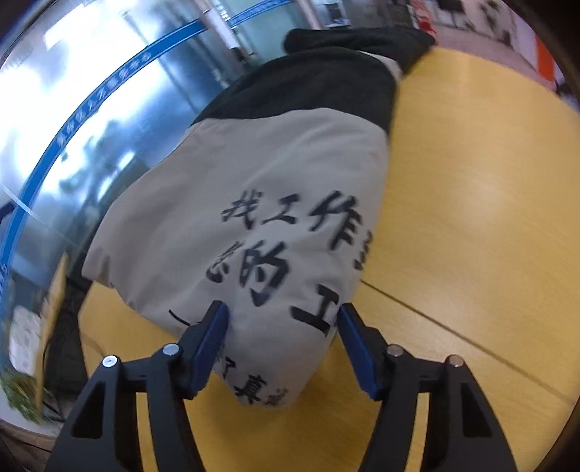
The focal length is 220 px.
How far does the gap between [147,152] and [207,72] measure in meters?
0.727

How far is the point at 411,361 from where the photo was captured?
0.215 ft

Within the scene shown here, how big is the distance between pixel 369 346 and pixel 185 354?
0.074 metres

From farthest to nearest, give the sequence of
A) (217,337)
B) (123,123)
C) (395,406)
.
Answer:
(123,123) > (217,337) > (395,406)

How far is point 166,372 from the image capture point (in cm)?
6.1

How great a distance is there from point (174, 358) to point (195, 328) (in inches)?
0.89

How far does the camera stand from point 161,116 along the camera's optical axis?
3.816ft

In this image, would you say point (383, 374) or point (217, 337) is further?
point (217, 337)

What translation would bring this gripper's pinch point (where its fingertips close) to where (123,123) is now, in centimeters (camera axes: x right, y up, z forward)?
(-104.4, 86.3, 87.5)

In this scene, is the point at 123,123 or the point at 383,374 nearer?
the point at 383,374

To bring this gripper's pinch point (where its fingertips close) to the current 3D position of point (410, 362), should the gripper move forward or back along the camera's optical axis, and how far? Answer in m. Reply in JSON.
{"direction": "back", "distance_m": 0.064}

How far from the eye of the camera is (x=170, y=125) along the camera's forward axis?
4.098 ft

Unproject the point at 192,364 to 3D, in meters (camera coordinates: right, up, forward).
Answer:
(-0.033, -0.043, 0.070)

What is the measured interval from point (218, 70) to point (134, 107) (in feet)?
2.184

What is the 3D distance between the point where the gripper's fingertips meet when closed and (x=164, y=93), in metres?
1.653

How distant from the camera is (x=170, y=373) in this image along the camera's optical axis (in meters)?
0.062

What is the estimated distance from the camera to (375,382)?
63mm

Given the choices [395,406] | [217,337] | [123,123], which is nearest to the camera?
[395,406]

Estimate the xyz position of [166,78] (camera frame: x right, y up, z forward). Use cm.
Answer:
(-77.9, 114.9, 100.9)

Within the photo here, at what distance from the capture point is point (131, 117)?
3.327 ft

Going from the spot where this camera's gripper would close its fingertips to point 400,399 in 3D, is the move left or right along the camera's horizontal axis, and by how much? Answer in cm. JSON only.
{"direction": "right", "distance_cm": 3.6}

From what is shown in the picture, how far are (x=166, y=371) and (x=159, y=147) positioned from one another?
1668 millimetres

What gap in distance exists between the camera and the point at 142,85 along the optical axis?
3.037 ft

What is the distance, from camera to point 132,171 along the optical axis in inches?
48.58

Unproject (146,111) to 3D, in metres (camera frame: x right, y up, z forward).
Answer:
(-0.911, 0.926, 1.064)

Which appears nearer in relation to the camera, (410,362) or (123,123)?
(410,362)
